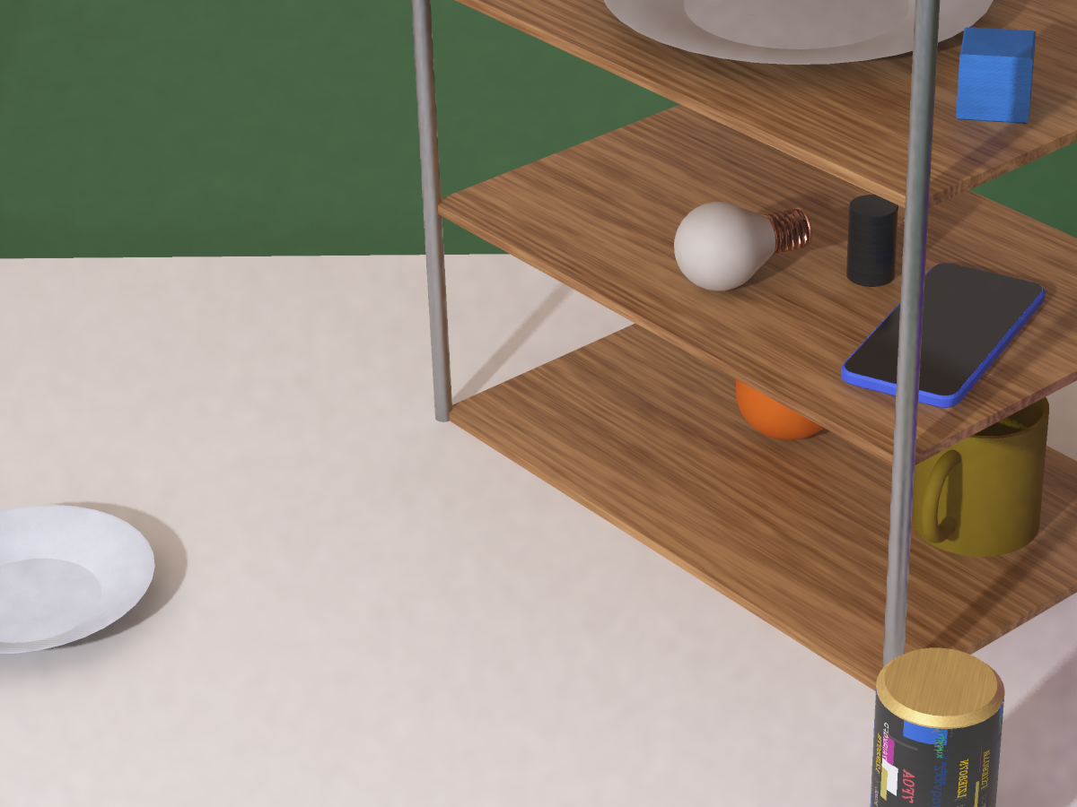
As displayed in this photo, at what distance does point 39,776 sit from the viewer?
4.977 ft

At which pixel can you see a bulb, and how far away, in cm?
(735, 242), 160.2 cm

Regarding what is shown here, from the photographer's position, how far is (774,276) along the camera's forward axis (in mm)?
1650

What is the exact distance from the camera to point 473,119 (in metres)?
4.241

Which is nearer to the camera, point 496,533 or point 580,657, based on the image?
point 580,657

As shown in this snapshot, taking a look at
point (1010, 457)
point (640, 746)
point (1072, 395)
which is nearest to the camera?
point (640, 746)

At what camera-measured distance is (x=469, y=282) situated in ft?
6.569

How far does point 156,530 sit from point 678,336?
381 mm

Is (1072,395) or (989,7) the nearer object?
(989,7)

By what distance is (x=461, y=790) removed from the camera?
4.906 ft

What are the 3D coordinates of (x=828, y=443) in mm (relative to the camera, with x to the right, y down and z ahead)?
(196, 27, 1782)

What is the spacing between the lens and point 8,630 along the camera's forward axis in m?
1.632

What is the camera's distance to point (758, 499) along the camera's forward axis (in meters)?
1.726

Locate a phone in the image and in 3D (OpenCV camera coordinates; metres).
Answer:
(950,334), at (0.244, -0.041, 1.567)

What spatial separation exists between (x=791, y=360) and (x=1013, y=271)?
0.178 metres

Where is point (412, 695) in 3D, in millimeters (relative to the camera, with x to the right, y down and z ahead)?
(-75, 173, 1571)

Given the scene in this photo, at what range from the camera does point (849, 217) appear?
1.623 m

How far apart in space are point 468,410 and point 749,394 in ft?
0.664

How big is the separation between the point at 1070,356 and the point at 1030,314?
4.7cm
